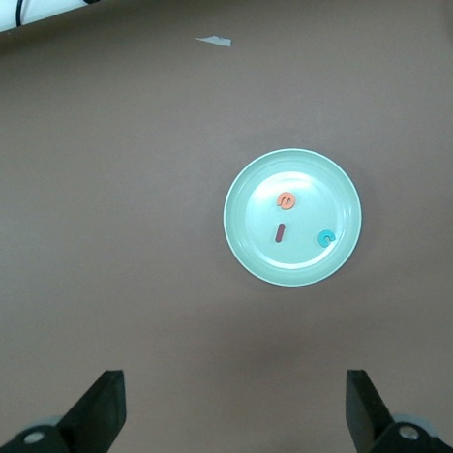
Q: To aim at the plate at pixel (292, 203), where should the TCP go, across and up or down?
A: Right by 0.057 metres, up by 0.076 metres
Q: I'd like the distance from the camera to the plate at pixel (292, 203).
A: 0.552 metres
